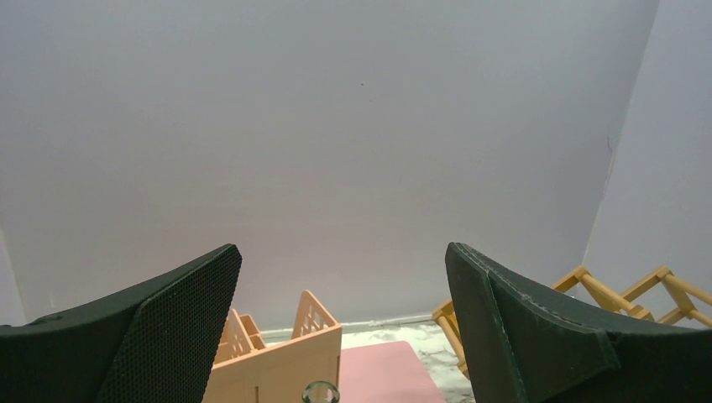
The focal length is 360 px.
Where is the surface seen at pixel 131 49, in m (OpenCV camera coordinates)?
(-0.333, -0.229, 0.525)

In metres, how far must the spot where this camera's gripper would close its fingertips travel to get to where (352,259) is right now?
0.602

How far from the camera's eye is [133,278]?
0.643m

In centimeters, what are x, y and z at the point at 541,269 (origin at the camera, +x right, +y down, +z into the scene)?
(45.0, 15.7, 89.6)

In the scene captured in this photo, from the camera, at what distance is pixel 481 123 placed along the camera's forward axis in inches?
28.06

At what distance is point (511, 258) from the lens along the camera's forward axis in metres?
0.858

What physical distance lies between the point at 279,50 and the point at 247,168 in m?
0.200

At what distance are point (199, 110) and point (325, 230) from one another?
304 millimetres

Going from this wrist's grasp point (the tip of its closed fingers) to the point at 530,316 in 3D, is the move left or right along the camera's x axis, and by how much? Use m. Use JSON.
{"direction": "right", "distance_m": 0.046}

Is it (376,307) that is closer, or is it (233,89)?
(233,89)

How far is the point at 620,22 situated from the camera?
2.345 feet

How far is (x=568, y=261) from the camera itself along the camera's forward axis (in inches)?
35.96

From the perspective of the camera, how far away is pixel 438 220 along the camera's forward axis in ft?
2.515

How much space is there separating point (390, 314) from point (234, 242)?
379mm

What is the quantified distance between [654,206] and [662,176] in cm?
6.3

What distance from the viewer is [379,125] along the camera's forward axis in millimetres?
661

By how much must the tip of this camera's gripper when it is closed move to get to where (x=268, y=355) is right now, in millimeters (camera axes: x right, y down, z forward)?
(-69, 106, 153)

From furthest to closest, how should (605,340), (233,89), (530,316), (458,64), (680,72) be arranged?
(680,72) → (458,64) → (233,89) → (530,316) → (605,340)

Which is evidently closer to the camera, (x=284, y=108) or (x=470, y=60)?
(x=284, y=108)

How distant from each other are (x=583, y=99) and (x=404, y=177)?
0.421 meters

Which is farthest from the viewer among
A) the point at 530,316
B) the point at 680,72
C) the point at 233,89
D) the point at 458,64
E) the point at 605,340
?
the point at 680,72

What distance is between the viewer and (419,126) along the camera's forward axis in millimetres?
681

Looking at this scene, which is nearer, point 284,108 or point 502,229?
point 284,108

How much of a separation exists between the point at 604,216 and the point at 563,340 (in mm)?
976

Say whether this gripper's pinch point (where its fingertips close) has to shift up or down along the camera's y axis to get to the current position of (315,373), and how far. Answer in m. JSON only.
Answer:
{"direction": "down", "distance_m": 0.137}

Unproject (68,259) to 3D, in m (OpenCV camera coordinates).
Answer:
(-0.488, 0.091, 0.604)

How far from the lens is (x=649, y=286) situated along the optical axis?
596mm
